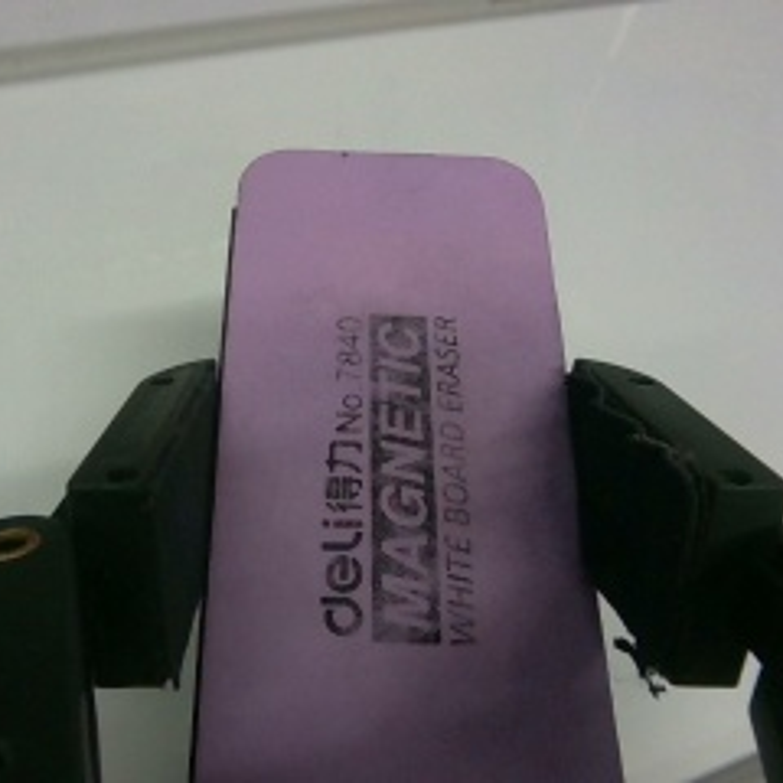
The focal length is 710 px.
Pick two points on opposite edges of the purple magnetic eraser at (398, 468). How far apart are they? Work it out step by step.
Real span ≈ 4.4 cm
Opposite edges: (220, 468), (572, 468)
Apparent span = 572 − 220 = 352 px
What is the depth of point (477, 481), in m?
0.09
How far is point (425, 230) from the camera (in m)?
0.10
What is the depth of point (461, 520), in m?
0.09
